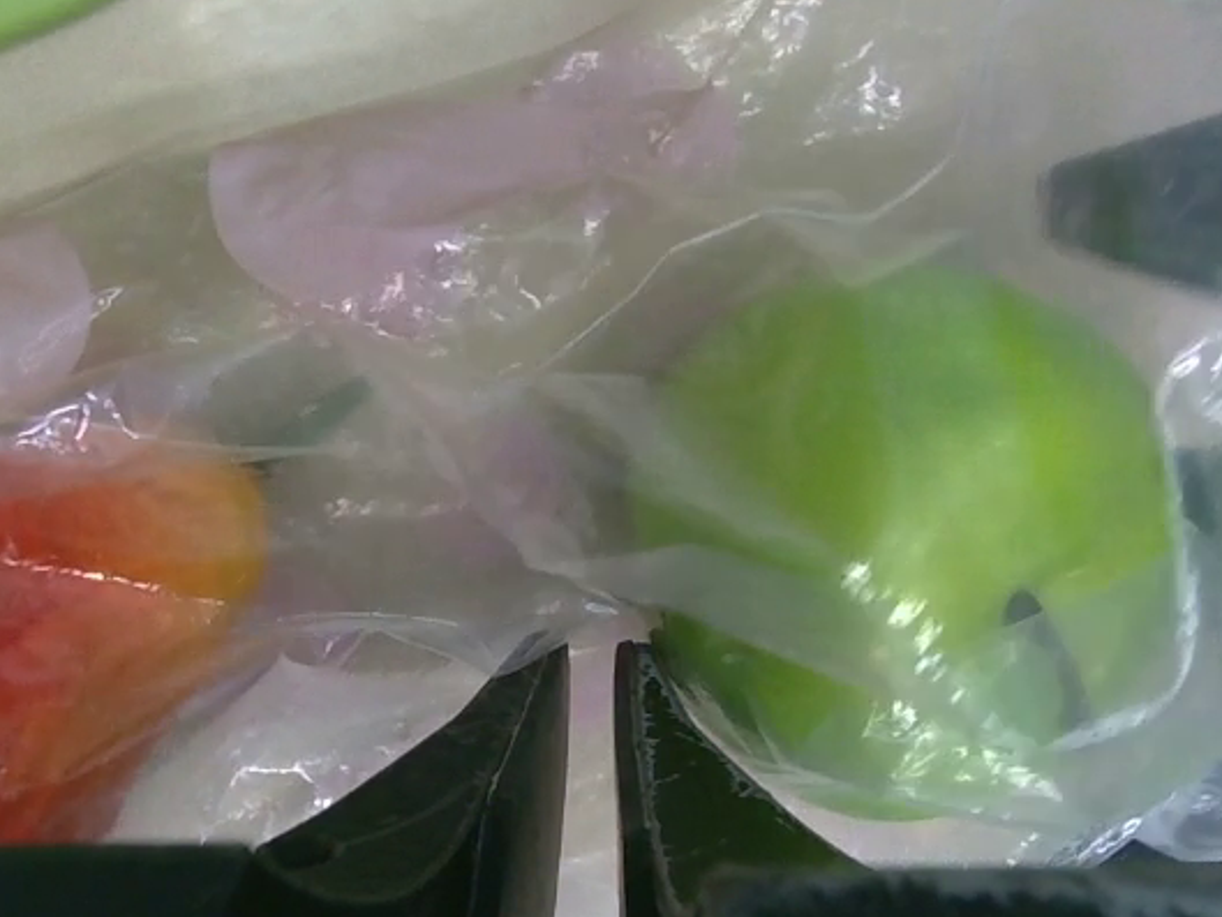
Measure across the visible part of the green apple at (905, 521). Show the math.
True span ≈ 7.5 cm
Opposite edges: (872, 284), (947, 808)
Span in the image = √((947 − 872)² + (808 − 284)²) = 529 px
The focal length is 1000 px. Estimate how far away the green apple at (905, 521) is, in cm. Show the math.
Distance = focal length × true span / span in the image = 1000 × 7.5 / 529 = 14.2 cm
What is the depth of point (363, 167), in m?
0.132
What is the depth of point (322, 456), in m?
0.139
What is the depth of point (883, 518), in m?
0.133
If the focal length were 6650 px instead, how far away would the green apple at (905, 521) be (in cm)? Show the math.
Distance = focal length × true span / span in the image = 6650 × 7.5 / 529 = 94.3 cm
